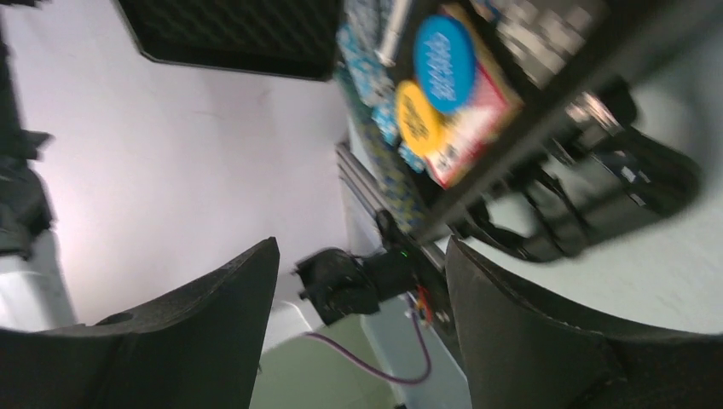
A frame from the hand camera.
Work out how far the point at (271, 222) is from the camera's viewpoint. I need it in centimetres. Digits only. 75.0
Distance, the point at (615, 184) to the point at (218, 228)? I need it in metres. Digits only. 0.671
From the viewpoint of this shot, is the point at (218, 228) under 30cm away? Nope.
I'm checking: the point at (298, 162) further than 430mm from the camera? Yep.
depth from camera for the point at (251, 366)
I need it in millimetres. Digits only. 113
